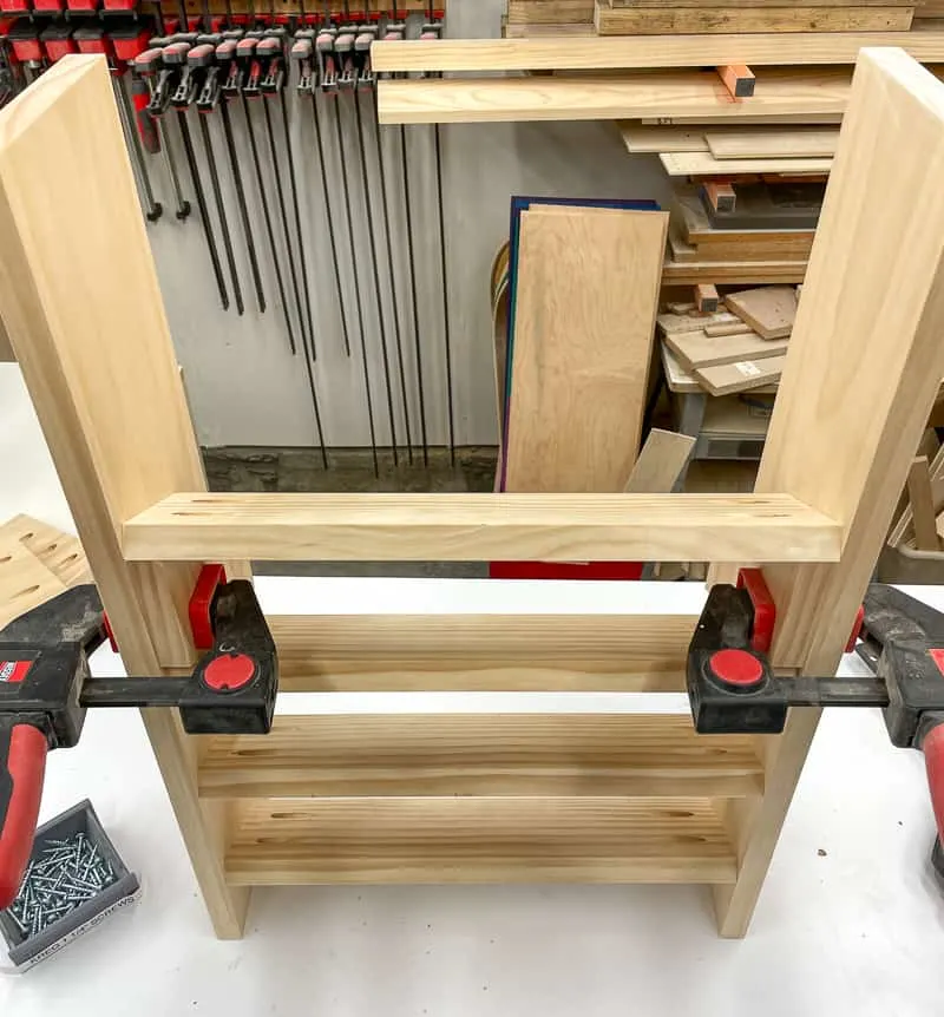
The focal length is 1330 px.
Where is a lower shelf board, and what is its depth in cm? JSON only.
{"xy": [483, 756], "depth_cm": 94.6}
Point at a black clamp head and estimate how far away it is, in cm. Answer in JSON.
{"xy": [731, 670], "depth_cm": 83.4}
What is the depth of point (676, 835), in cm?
100.9
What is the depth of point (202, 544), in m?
0.80
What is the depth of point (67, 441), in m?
0.77
